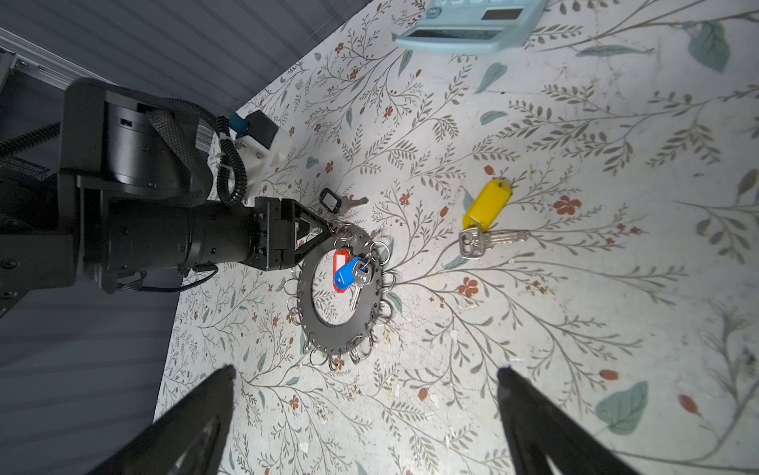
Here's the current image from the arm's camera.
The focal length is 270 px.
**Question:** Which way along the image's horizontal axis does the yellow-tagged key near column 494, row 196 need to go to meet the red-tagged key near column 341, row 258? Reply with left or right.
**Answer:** Left.

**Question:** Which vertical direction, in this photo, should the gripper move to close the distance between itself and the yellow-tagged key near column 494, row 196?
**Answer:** Up.

